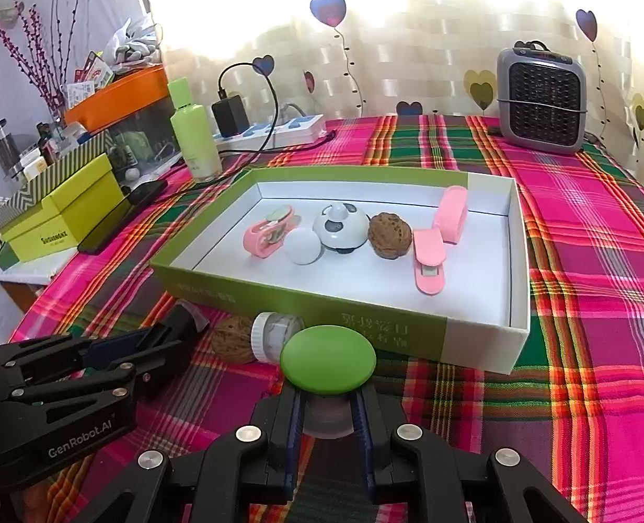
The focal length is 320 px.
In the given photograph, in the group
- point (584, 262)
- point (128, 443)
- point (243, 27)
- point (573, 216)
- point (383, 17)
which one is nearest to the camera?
point (128, 443)

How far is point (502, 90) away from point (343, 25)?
29.1 centimetres

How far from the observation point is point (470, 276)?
0.188 m

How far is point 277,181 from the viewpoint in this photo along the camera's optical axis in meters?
0.305

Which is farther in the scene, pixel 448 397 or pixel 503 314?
pixel 503 314

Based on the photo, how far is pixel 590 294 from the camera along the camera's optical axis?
0.500 ft

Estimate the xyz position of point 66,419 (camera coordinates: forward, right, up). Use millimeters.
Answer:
(82, -99, -57)

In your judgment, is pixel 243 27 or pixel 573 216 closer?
pixel 573 216

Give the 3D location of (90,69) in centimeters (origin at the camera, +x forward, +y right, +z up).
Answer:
(44.2, -46.9, 41.0)

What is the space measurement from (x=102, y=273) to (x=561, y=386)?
0.414 metres

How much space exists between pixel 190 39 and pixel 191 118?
32.5 cm

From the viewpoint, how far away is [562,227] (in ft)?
0.678

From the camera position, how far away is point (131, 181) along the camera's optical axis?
0.578 meters

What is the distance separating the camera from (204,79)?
575 millimetres

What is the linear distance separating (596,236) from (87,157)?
0.699 m

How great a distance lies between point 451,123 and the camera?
437 millimetres

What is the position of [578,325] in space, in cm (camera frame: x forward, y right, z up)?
(14.0, 14.9, -3.3)

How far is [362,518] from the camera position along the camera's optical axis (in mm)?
99

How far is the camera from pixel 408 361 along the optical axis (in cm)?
15.4

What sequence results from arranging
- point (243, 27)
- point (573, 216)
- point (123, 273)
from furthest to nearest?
1. point (243, 27)
2. point (123, 273)
3. point (573, 216)

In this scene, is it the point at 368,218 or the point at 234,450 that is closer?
the point at 234,450

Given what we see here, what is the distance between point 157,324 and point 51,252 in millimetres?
446

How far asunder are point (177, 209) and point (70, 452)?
33.8 cm
